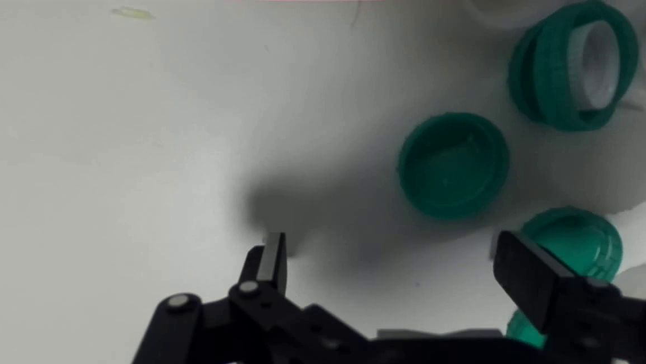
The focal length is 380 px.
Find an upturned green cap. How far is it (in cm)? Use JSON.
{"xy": [454, 165], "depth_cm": 15.2}
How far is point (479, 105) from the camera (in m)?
0.146
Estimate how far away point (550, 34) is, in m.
0.121
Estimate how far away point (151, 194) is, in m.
0.159
